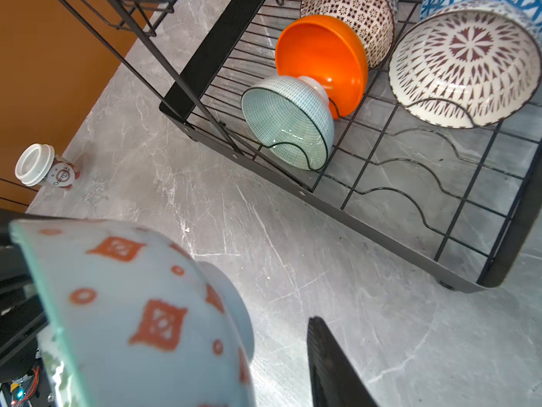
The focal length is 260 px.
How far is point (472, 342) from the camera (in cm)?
21.6
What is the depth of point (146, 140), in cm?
46.7
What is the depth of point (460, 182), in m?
0.258
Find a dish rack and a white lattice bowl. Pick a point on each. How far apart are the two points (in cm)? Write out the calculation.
Dish rack: at (442, 193), depth ≈ 26.1 cm
White lattice bowl: at (465, 73), depth ≈ 26.3 cm
Gap in the image plane ≈ 11.7 cm
Depth gap = 26.3 - 26.1 = 0.2 cm
Total distance = √(gap in the image plane² + depth gap²) = √(11.7² + 0.2²) = 11.7 cm
